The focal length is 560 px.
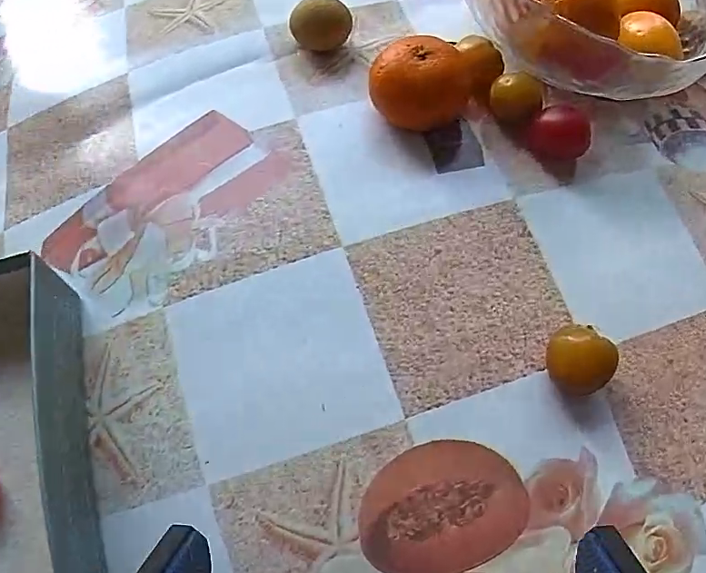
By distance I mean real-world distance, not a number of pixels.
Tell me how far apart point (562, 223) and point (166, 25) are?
0.21 m

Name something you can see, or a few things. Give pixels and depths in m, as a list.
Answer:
- grey-rimmed tray [57, 398]: 0.154 m
- checkered-cloth worktop [298, 380]: 0.175 m

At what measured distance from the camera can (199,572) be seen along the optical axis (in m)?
0.10

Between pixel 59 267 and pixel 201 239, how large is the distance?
0.06m

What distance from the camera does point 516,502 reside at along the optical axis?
0.512 ft

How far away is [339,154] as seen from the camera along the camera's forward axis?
0.21 metres

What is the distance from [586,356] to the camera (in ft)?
0.51

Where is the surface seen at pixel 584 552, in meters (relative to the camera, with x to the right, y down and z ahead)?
(0.046, 0.052, 0.096)

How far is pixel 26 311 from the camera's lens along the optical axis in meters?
0.18

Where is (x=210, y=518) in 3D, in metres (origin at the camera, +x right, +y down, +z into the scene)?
(-0.045, 0.070, 0.158)

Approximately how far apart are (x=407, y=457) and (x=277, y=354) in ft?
0.17

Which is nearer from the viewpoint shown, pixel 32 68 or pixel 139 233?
pixel 139 233

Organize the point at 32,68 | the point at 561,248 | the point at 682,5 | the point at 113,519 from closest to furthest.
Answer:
the point at 113,519
the point at 561,248
the point at 682,5
the point at 32,68

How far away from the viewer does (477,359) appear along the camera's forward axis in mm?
176

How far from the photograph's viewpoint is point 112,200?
0.682 ft

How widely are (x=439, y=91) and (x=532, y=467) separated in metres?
0.13

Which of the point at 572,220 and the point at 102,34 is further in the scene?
the point at 102,34

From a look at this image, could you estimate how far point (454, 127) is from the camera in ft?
0.71
